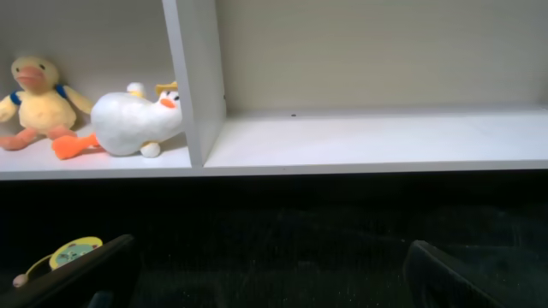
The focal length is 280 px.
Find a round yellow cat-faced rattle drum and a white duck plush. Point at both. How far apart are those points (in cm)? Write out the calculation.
Round yellow cat-faced rattle drum: pixel (82, 245), depth ≈ 32.3 cm
White duck plush: pixel (134, 122), depth ≈ 33.1 cm
Gap across the image ≈ 15.4 cm
Depth gap = 33.1 - 32.3 = 0.8 cm
Straight-line distance = sqrt(gap across the image^2 + depth gap^2) = sqrt(15.4^2 + 0.8^2) = 15.4 cm
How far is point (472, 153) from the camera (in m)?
0.325
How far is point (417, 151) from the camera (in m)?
0.334
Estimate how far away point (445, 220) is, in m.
0.357
